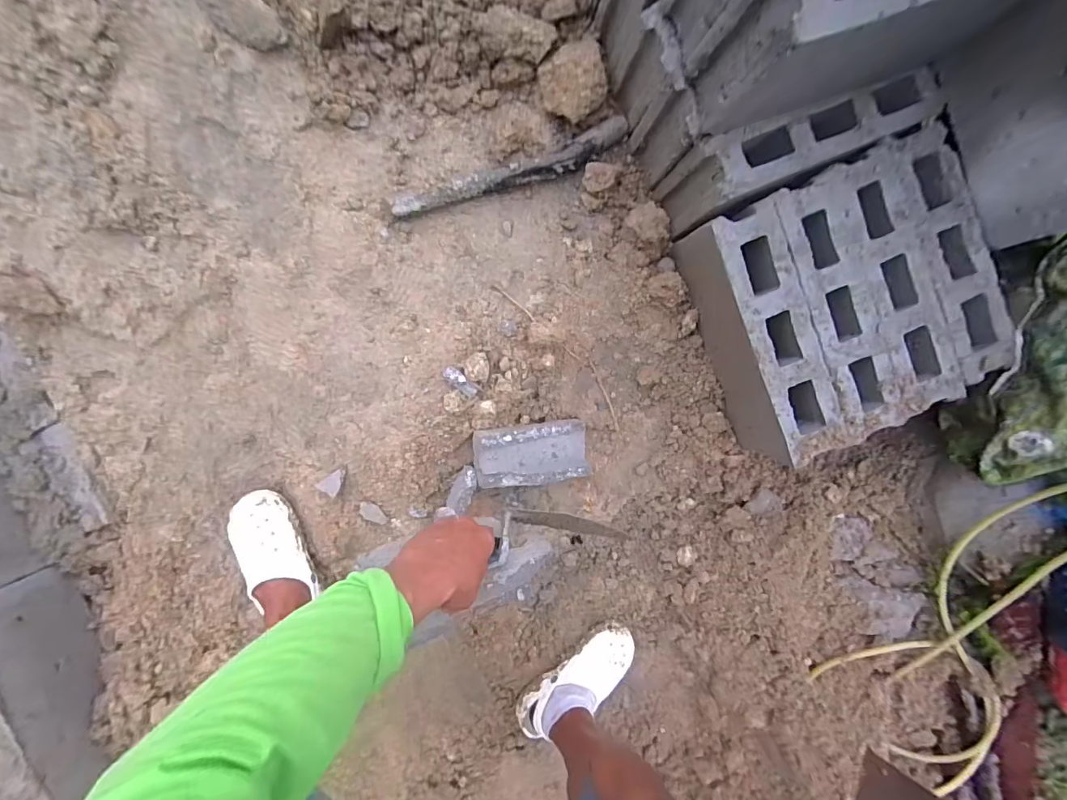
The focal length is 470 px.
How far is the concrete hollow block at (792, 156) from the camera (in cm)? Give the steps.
Edge pixels: (662, 202), (933, 74)
Physical size ≈ 48.3 cm
Apparent size = sqrt((933 - 662)^2 + (202 - 74)^2) = 300 px
Distance = focal length * physical size / apparent size = 470 * 48.3 / 300 = 75.7 cm
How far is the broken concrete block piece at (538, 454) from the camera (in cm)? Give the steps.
Edge pixels: (473, 462), (586, 448)
Physical size ≈ 19.9 cm
Apparent size = sqrt((586 - 473)^2 + (462 - 448)^2) = 114 px
Distance = focal length * physical size / apparent size = 470 * 19.9 / 114 = 82.0 cm
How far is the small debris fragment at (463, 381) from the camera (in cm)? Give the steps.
Edge pixels: (446, 367), (476, 396)
Physical size ≈ 7.2 cm
Apparent size = sqrt((476 - 446)^2 + (396 - 367)^2) = 42 px
Distance = focal length * physical size / apparent size = 470 * 7.2 / 42 = 80.6 cm
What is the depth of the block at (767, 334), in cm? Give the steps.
Edge pixels: (720, 216), (803, 464)
Physical size ≈ 44.5 cm
Apparent size = sqrt((803 - 720)^2 + (464 - 216)^2) = 262 px
Distance = focal length * physical size / apparent size = 470 * 44.5 / 262 = 79.8 cm
